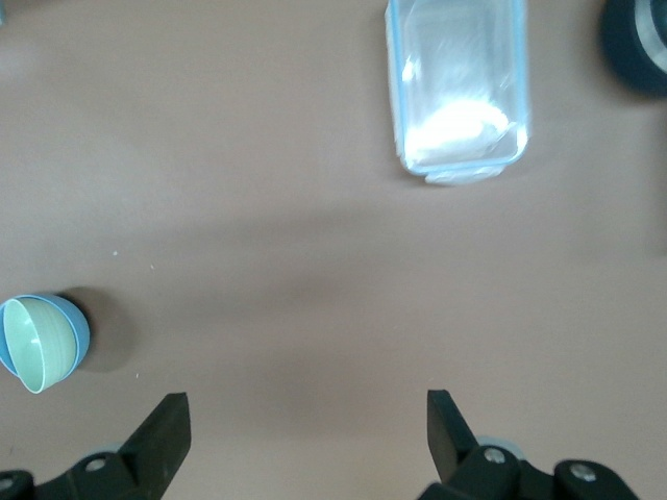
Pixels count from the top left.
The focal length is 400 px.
- In the actual world, the spot at x=634, y=449 is how far from the spot at x=542, y=169 in m?
- Approx. 0.404 m
- Is the spot at x=634, y=449 more than 0.36 m from where the picture was taken? Write 1 for yes and 0 for no.
- 1
- How far from the camera would you say the spot at x=139, y=268 is in m?
- Approx. 0.588 m
- Is the spot at x=542, y=169 nearer the camera than the spot at x=121, y=430, or is it the reverse?
- The spot at x=542, y=169
- Please determine whether the spot at x=532, y=166 is closer to the camera than the spot at x=239, y=302. Write 1 for yes and 0 for no.
- 1
- Checking: how far is the spot at x=540, y=331 from my camera right now in m?
- Approx. 0.532 m
